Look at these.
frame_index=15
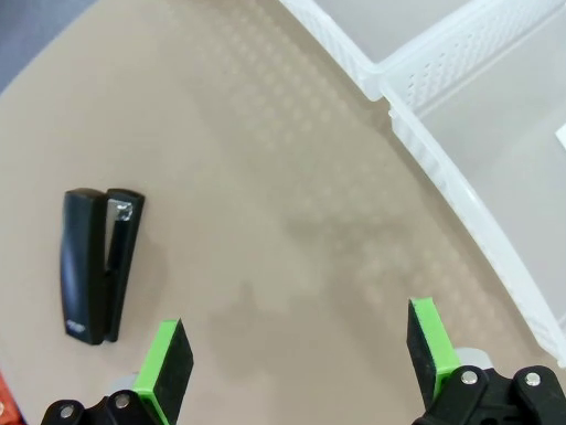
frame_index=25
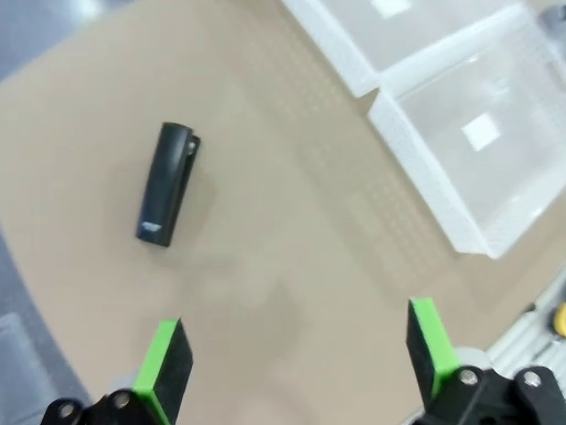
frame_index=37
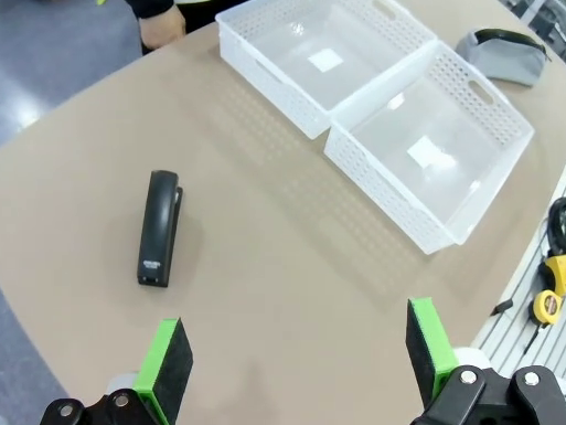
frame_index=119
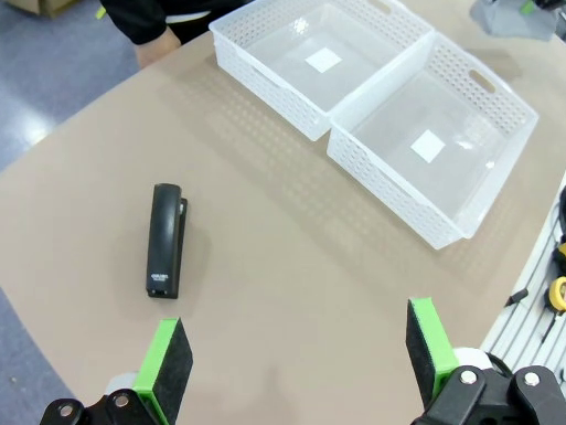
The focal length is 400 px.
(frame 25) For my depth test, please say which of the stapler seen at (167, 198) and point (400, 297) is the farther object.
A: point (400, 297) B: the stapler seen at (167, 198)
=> A
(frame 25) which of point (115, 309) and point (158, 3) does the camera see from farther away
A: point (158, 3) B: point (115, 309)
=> A
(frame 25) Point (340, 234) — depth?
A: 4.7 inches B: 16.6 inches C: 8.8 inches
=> B
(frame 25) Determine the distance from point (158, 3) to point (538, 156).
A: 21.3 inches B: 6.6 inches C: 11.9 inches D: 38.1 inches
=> A
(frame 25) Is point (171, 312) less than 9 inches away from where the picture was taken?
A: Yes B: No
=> B
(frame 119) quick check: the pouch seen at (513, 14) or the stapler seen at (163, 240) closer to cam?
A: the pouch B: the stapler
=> B
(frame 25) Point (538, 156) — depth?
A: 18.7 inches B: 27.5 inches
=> A
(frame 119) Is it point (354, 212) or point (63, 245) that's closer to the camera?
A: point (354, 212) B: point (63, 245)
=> B
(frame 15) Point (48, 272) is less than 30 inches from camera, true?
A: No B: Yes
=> B
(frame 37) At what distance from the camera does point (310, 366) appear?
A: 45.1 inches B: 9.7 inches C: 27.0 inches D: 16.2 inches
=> D
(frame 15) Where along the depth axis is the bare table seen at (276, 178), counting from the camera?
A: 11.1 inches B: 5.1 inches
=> A
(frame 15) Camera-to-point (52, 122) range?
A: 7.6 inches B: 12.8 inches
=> B
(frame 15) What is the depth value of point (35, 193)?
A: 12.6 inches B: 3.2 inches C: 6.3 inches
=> A
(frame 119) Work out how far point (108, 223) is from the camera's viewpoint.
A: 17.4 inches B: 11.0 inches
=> A
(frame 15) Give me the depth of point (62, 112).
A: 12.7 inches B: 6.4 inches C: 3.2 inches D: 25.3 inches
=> A
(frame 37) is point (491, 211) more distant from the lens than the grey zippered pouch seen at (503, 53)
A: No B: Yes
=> A
